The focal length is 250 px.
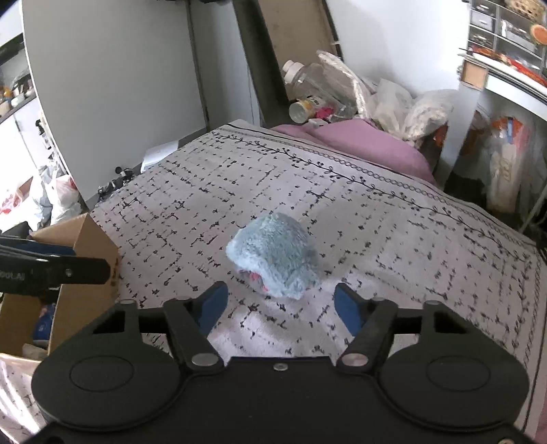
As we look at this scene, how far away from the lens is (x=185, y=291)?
29.3 cm

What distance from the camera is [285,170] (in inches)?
16.78

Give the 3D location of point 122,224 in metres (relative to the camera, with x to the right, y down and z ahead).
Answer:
(-0.273, -0.001, 0.382)

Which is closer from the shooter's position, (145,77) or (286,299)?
(286,299)

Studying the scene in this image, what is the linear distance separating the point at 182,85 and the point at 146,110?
27.3cm

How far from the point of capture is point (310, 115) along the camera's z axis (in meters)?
0.65

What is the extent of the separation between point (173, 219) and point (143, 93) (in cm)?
119.5

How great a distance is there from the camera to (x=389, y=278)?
27.1cm

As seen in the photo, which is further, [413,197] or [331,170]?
[331,170]

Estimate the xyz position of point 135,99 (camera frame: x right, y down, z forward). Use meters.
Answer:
(-0.795, -0.687, 1.110)

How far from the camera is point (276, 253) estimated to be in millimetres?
241

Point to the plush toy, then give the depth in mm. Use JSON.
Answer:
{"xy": [274, 254], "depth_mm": 241}

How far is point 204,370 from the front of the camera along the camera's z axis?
0.168 ft

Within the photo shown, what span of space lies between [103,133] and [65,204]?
437 mm

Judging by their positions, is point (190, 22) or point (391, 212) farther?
point (190, 22)

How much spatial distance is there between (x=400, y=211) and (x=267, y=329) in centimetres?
24.6

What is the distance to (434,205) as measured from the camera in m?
0.34

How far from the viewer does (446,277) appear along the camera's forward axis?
0.860 feet
